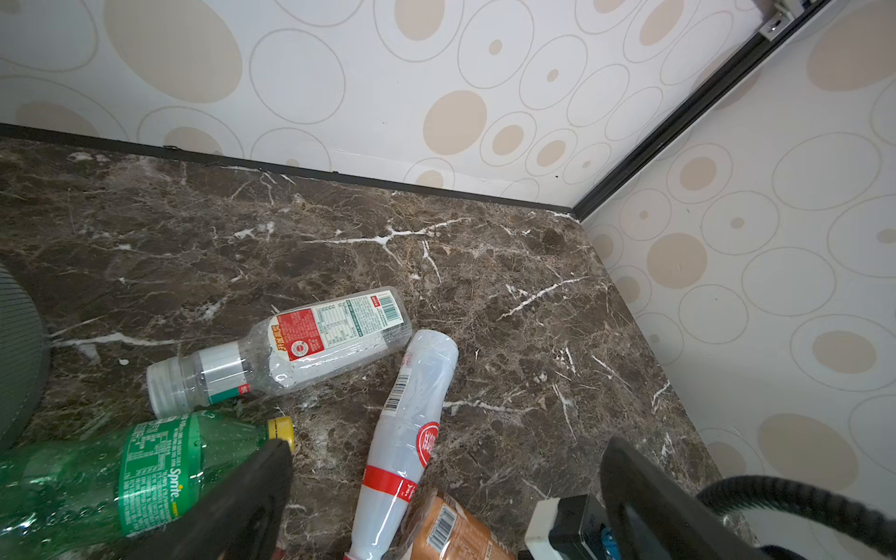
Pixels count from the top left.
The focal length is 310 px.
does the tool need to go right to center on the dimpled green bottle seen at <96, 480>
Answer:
Nope
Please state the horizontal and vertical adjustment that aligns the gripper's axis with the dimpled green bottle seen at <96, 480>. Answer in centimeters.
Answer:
19.7 cm left, 8.7 cm down
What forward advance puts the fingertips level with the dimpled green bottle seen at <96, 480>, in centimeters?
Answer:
4.8 cm
